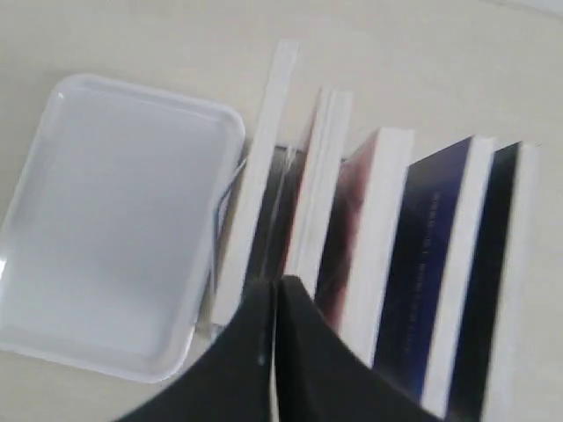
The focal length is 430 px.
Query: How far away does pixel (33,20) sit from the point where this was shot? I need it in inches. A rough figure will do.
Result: 18
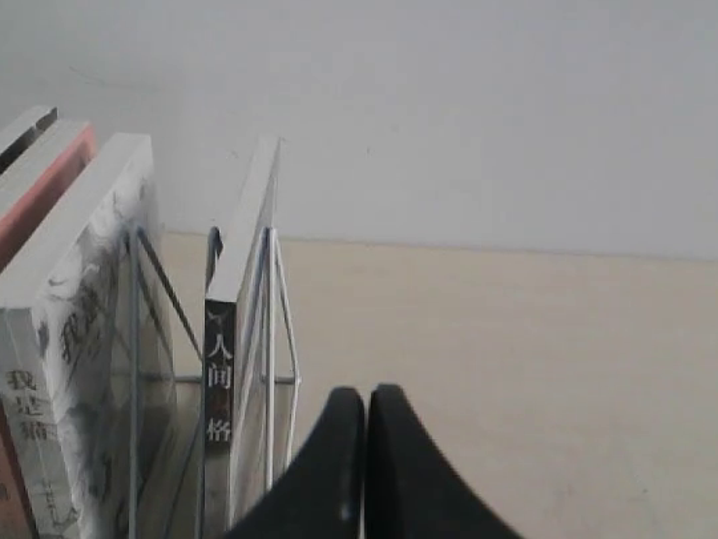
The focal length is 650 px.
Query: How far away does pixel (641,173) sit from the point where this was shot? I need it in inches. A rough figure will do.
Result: 24
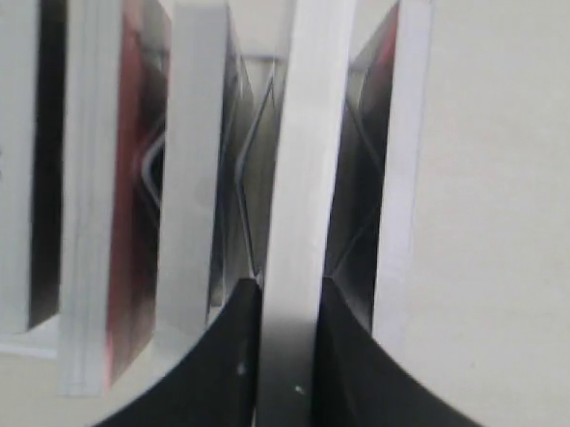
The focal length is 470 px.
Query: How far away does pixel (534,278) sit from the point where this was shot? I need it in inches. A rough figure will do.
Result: 15
